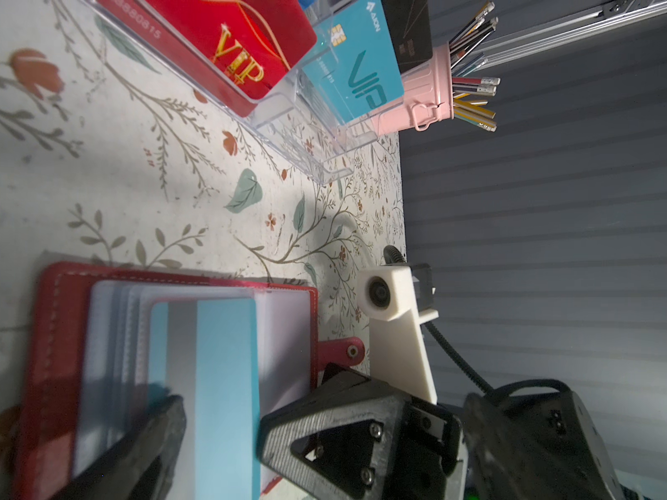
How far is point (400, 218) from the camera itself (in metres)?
0.62

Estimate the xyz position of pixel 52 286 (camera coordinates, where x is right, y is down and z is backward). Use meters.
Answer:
(-0.080, 0.010, -0.076)

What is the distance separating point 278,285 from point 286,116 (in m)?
0.12

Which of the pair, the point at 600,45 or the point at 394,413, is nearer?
the point at 394,413

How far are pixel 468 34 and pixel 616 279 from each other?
1.771 feet

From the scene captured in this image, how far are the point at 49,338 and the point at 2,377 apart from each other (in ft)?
0.04

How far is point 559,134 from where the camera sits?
2.010 feet

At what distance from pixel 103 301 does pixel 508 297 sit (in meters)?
0.73

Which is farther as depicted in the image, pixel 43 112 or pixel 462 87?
pixel 462 87

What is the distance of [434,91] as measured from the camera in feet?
1.26

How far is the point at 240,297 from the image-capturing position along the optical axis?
13.3 cm

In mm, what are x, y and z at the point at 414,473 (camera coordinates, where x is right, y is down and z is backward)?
(45, 116, -158)

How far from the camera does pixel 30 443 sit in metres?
0.07

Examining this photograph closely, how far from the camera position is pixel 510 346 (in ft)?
2.12

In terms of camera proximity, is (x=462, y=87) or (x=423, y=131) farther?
(x=423, y=131)

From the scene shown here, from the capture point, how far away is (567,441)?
0.554 feet

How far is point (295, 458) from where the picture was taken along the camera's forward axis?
0.440ft

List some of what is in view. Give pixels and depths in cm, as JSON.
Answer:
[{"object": "light-blue credit card", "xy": [224, 368], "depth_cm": 11.8}]
